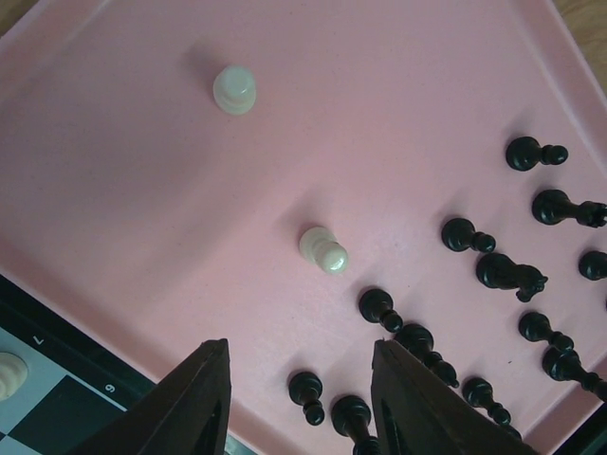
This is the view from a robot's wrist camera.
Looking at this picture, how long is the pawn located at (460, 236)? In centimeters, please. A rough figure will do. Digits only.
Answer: 2
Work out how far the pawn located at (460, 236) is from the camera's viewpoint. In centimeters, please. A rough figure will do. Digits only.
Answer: 17
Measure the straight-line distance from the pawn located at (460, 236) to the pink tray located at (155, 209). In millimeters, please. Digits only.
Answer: 130
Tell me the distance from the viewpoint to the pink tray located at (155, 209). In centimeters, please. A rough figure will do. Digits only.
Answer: 14
